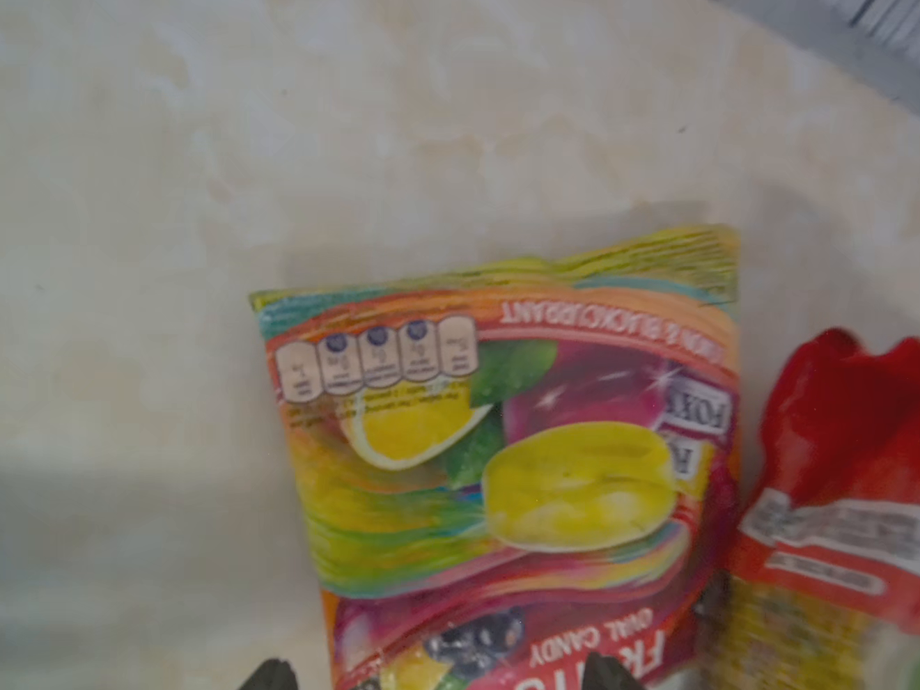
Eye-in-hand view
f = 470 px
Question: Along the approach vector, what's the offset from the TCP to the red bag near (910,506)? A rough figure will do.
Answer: about 2 cm

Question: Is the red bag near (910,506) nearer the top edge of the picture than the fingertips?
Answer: yes

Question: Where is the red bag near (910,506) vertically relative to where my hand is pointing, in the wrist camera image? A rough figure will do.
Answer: 2 cm up

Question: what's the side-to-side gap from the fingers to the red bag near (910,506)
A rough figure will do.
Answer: 11 cm right

